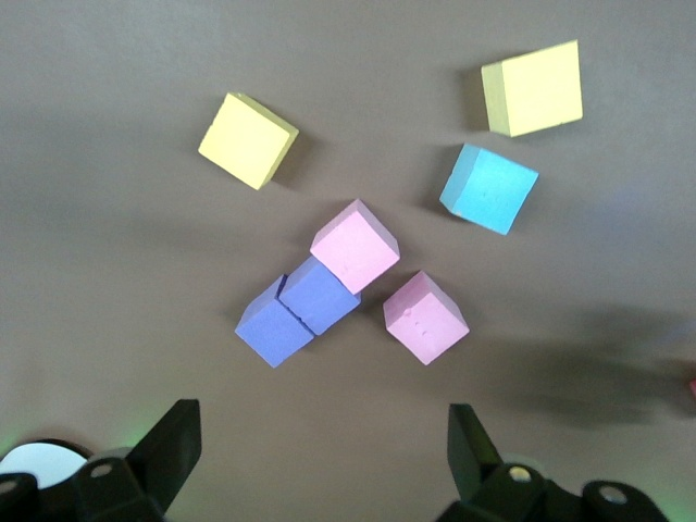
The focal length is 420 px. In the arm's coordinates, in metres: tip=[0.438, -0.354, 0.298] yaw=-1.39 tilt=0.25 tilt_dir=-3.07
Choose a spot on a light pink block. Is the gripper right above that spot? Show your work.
Light pink block: pixel (353, 245)
Spot straight below the gripper: (347, 245)
Gap right in the image ≈ 0.006 m
Gap up in the image ≈ 0.001 m
Image right, in the arm's axes = (cos(yaw), sin(yaw)) = (cos(-1.39), sin(-1.39)) = (0.180, -0.984)
Image up, in the arm's axes = (-sin(yaw), cos(yaw)) = (0.984, 0.180)
Move = gap right × image right + gap up × image up = 0.006 × (0.180, -0.984) + 0.001 × (0.984, 0.180) = (0.002, -0.006) m
Target = tip + move = (0.438, -0.354) + (0.002, -0.006) = (0.440, -0.360) m
Distance to move = √(0.002² + (-0.006)²) = 0.006 m
Lined up (within 0.02 m)? 0.006 < 0.02, so yes
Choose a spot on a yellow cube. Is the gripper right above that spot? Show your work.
Yellow cube: pixel (530, 89)
Spot straight below the gripper: (347, 245)
Gap right in the image ≈ 0.154 m
Gap up in the image ≈ 0.134 m
Image right, in the arm's axes = (cos(yaw), sin(yaw)) = (cos(-1.39), sin(-1.39)) = (0.180, -0.984)
Image up, in the arm's axes = (-sin(yaw), cos(yaw)) = (0.984, 0.180)
Move = gap right × image right + gap up × image up = 0.154 × (0.180, -0.984) + 0.134 × (0.984, 0.180) = (0.160, -0.127) m
Target = tip + move = (0.438, -0.354) + (0.160, -0.127) = (0.598, -0.481) m
Distance to move = √(0.160² + (-0.127)²) = 0.204 m
Lined up (within 0.02 m)? 0.204 ≥ 0.02, so no
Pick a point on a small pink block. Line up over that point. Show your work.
Small pink block: pixel (424, 318)
Spot straight below the gripper: (347, 245)
Gap right in the image ≈ 0.076 m
Gap up in the image ≈ -0.078 m
Image right, in the arm's axes = (cos(yaw), sin(yaw)) = (cos(-1.39), sin(-1.39)) = (0.180, -0.984)
Image up, in the arm's axes = (-sin(yaw), cos(yaw)) = (0.984, 0.180)
Move = gap right × image right + gap up × image up = 0.076 × (0.180, -0.984) + (-0.078) × (0.984, 0.180) = (-0.063, -0.089) m
Target = tip + move = (0.438, -0.354) + (-0.063, -0.089) = (0.375, -0.443) m
Distance to move = √((-0.063)² + (-0.089)²) = 0.109 m
Lined up to begin with (within 0.02 m)? 0.109 ≥ 0.02, so no
